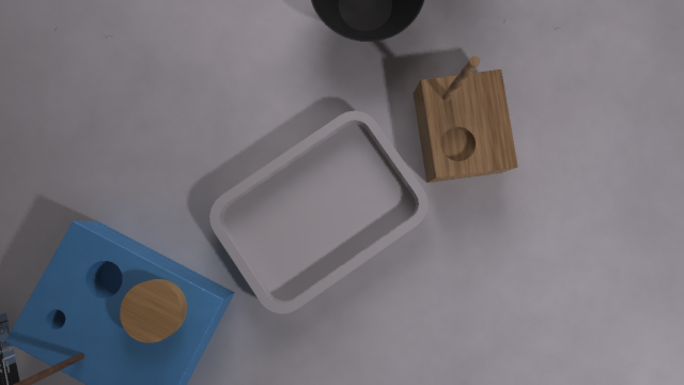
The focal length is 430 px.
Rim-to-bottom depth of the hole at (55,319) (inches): 0.6
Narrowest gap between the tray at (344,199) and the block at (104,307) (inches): 0.7
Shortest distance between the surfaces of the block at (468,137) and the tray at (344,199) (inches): 0.4
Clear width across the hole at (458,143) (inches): 1.0
